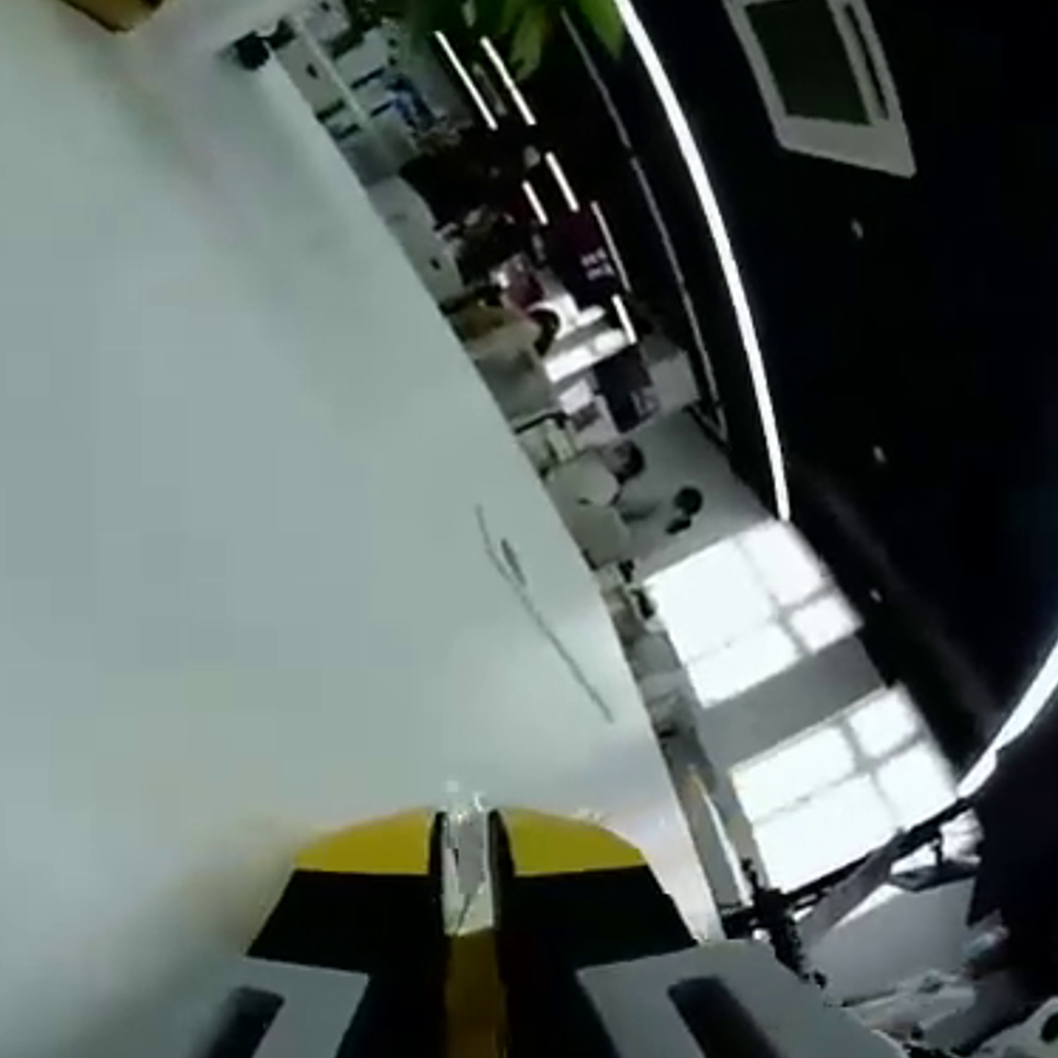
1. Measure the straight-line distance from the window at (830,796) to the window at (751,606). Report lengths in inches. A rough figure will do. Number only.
80
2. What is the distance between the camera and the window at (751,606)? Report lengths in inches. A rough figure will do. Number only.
211
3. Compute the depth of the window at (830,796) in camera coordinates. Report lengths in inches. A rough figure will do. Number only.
156
